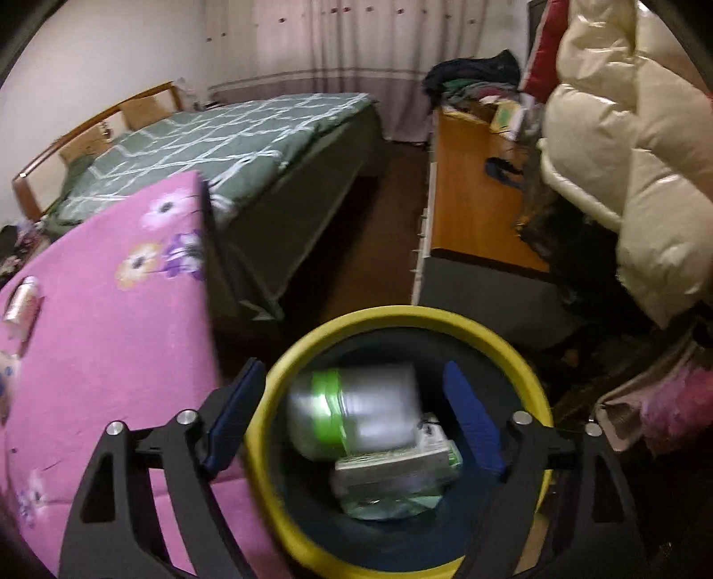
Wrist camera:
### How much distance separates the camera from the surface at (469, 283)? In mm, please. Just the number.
512

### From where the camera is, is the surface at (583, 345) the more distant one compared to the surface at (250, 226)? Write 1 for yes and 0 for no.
0

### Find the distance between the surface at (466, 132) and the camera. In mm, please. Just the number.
1057

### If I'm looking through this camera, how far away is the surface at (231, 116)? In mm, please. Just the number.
1459

